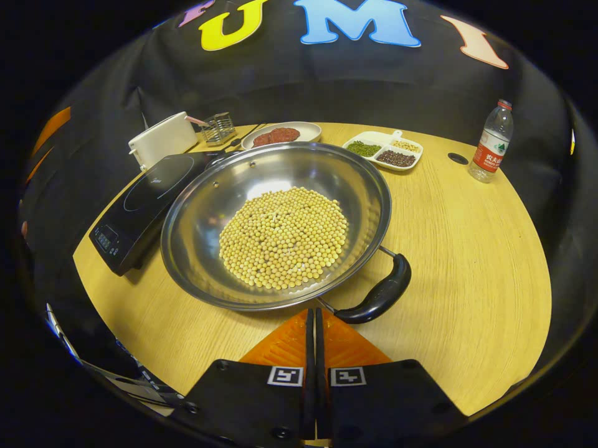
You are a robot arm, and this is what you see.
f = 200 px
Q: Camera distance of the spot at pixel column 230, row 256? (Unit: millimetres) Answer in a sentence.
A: The distance between the lens and the spot at pixel column 230, row 256 is 239 mm.
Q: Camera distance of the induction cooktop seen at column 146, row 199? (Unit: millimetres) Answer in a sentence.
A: The distance between the lens and the induction cooktop seen at column 146, row 199 is 315 mm.
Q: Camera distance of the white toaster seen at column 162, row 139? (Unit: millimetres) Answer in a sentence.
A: The distance between the lens and the white toaster seen at column 162, row 139 is 476 mm.
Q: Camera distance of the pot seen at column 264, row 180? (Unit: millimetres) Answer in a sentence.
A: The distance between the lens and the pot seen at column 264, row 180 is 311 mm.
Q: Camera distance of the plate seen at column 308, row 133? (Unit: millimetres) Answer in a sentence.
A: The distance between the lens and the plate seen at column 308, row 133 is 499 mm.
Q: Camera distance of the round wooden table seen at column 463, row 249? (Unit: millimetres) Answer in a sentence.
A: The distance between the lens and the round wooden table seen at column 463, row 249 is 201 mm.
